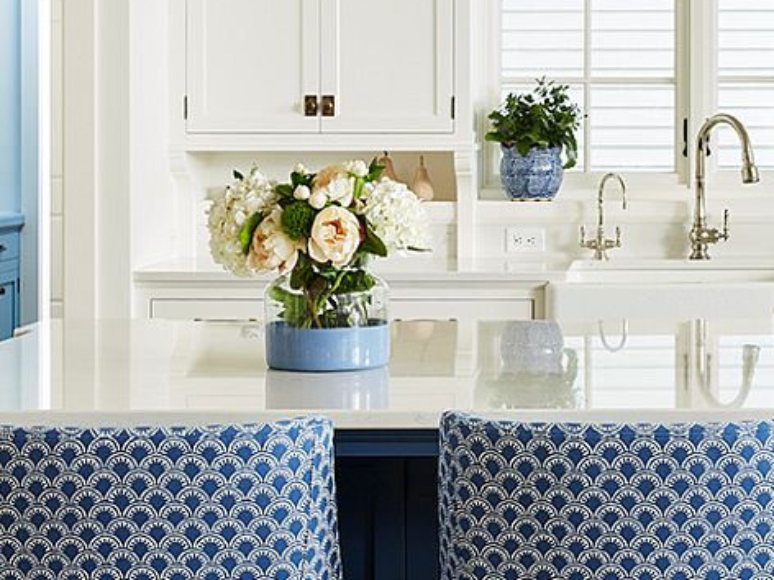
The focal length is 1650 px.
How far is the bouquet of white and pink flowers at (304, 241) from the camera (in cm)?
276.8
